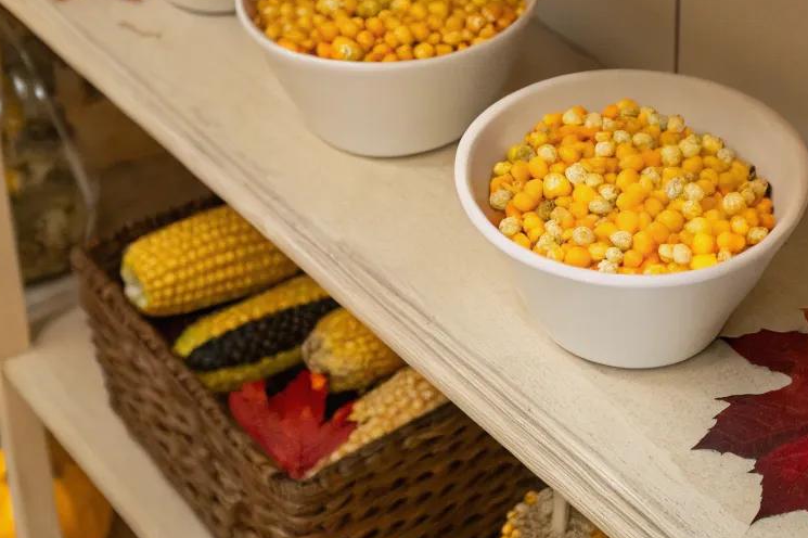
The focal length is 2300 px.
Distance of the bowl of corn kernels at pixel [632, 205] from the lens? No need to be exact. 0.95 m.
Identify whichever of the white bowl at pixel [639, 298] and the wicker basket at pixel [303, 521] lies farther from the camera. The wicker basket.
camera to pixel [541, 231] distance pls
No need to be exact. 0.94 m.
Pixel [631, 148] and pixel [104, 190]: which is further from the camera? Pixel [104, 190].
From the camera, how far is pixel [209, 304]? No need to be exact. 1.35 m.
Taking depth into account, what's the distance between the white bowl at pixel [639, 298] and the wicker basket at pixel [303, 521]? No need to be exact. 0.35 m.
